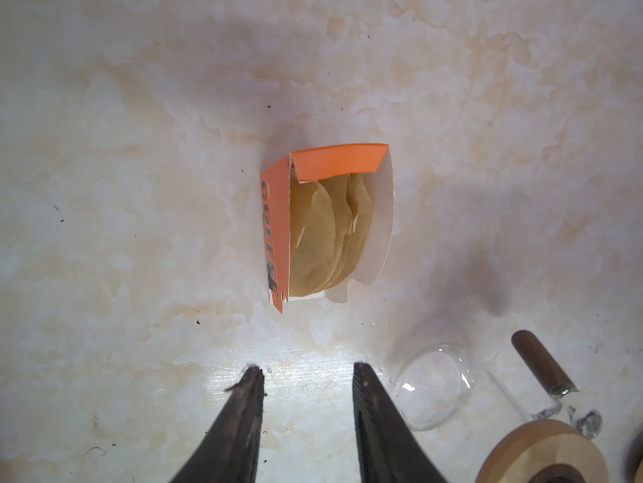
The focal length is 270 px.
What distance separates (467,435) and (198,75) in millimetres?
444

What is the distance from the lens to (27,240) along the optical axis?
0.632 feet

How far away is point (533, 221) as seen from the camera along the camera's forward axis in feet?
1.036

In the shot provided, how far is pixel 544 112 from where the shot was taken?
0.991ft

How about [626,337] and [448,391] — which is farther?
[626,337]

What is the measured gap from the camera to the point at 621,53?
32.0 centimetres

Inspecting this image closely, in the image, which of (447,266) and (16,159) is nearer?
(16,159)

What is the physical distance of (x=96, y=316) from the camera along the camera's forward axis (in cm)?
21.2

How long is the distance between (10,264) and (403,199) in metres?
0.331

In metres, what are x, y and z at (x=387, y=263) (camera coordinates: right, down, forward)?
(0.065, 0.020, 0.275)

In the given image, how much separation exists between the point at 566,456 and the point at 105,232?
14.00 inches

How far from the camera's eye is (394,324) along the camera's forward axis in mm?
285

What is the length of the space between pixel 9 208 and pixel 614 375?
669mm

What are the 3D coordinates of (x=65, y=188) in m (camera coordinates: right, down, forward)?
(-0.198, -0.039, 0.195)

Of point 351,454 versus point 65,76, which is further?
point 351,454

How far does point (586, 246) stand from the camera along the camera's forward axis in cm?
34.1

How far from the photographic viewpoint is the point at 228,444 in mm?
62

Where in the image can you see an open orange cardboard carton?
(276,230)
